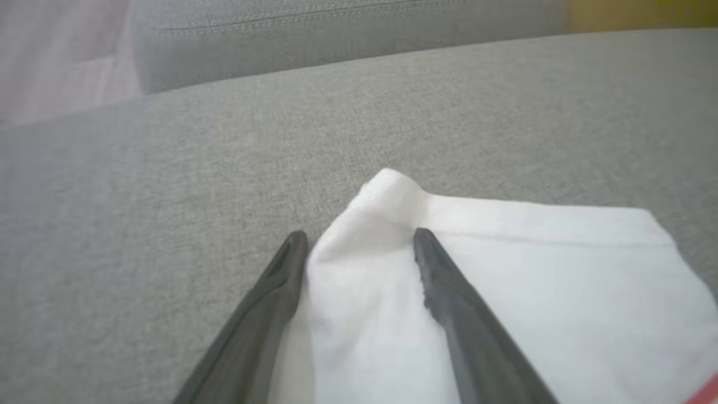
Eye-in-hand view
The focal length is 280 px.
Q1. Need to know the nearer one: the spot at pixel (544, 263) or the spot at pixel (408, 63).
A1. The spot at pixel (544, 263).

Q2. Calculate the distance from the spot at pixel (63, 100) to the spot at pixel (183, 77).
A2. 724 millimeters.

Q3. The spot at pixel (178, 304) and the spot at pixel (183, 77): which one is nearer to the camera?
A3. The spot at pixel (178, 304).

Q4. Judging from the image, how far is the spot at pixel (178, 304) from the spot at pixel (544, 263)?
A4. 124 millimeters.

Q5. Which of these two is further from the camera: the spot at pixel (63, 100), the spot at pixel (120, 338)?
A5. The spot at pixel (63, 100).

Q6. Can you tell how far the spot at pixel (197, 221) is from the camera?
A6. 106 millimeters.

